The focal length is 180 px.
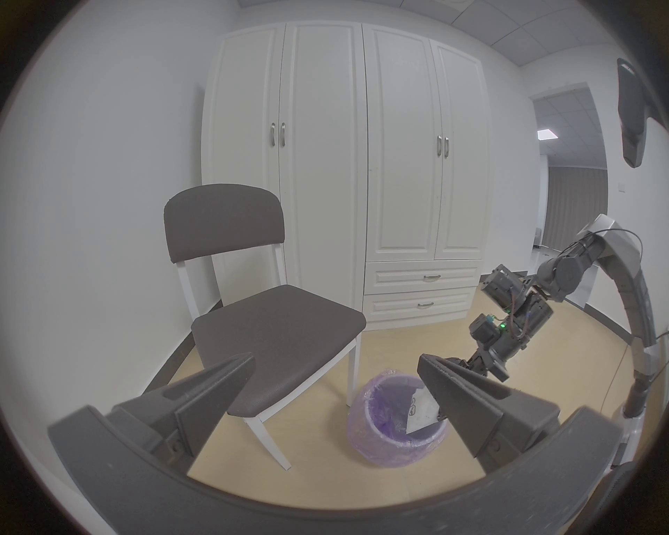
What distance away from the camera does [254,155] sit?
692 mm

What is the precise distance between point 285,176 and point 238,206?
1.085ft

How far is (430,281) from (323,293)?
2.013 ft

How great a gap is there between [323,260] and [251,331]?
54.0 centimetres

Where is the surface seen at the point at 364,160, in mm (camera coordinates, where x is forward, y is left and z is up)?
(740, -137, 490)

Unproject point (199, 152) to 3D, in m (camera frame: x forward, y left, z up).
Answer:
(0.844, 0.842, 0.728)

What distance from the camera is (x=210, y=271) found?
110.0 centimetres

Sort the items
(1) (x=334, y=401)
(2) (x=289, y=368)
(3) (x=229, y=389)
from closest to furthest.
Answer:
(3) (x=229, y=389) < (2) (x=289, y=368) < (1) (x=334, y=401)

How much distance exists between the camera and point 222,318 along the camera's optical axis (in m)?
0.449

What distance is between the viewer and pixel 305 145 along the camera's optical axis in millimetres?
698

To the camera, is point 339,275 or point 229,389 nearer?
point 229,389

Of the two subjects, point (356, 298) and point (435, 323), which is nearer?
point (356, 298)

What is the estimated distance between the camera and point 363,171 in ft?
2.481

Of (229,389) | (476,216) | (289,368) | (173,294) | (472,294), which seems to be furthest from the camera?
(472,294)

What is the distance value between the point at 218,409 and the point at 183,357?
1.116m

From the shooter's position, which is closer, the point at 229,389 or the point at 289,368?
the point at 229,389

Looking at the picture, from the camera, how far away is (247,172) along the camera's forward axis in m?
0.716

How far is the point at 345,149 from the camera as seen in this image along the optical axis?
0.717 meters

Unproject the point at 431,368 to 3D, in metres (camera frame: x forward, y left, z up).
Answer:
(0.078, -0.050, -0.051)

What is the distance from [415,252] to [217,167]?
1.075m

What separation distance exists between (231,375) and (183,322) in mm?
1106

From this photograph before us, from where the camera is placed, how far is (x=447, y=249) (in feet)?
3.000

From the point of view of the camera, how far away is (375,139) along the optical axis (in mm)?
708
